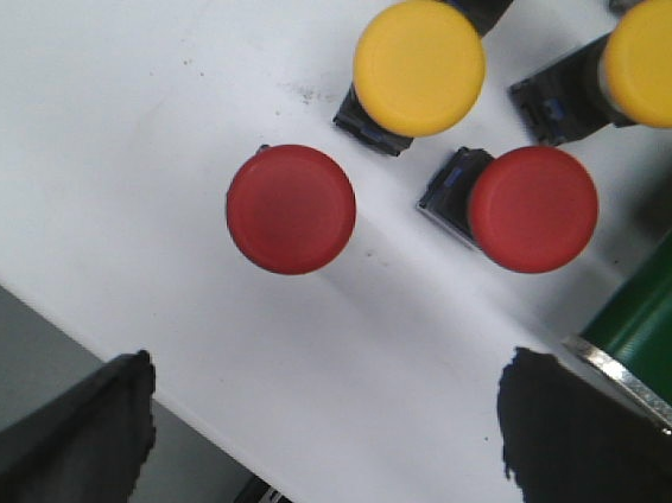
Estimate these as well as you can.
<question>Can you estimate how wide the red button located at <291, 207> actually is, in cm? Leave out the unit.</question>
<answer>3.7</answer>
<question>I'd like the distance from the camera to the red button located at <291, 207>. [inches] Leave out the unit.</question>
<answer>6.6</answer>
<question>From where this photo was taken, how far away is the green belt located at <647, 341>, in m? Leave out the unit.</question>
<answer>0.185</answer>
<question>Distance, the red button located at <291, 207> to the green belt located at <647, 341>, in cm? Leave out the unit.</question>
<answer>12.0</answer>
